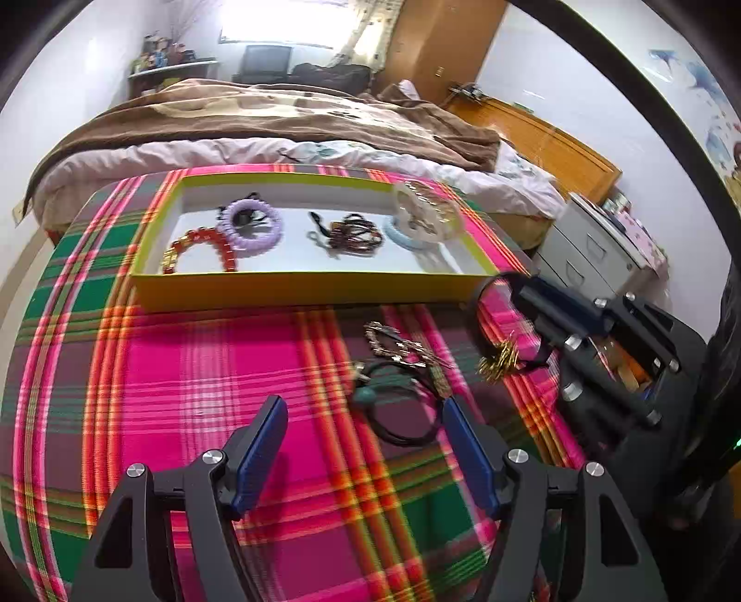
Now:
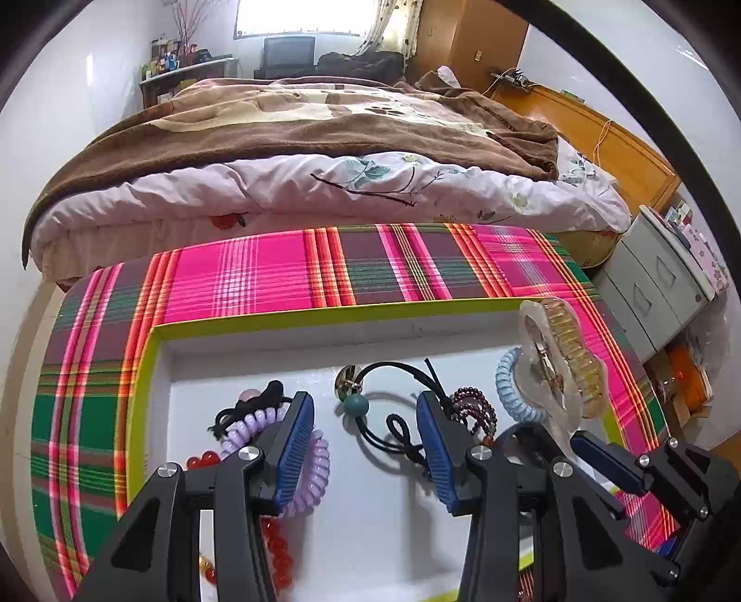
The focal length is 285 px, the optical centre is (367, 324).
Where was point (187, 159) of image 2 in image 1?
[183, 134]
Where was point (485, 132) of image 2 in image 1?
[432, 136]
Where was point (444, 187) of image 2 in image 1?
[380, 165]
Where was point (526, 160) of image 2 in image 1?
[464, 157]
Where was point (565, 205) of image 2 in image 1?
[494, 190]
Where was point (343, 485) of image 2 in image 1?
[277, 247]
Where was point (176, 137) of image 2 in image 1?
[170, 120]
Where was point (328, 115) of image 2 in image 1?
[294, 114]
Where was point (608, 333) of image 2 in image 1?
[496, 237]
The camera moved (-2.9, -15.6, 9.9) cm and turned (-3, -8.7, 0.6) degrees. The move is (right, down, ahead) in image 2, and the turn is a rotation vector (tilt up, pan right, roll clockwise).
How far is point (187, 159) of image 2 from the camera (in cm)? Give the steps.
Match in image 1: (183, 134)
Lens distortion: too large to triangulate
Depth by eye ≈ 38.9 cm
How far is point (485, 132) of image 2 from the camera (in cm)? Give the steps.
Match in image 1: (432, 136)
Lens distortion: too large to triangulate
Depth by eye ≈ 90.1 cm
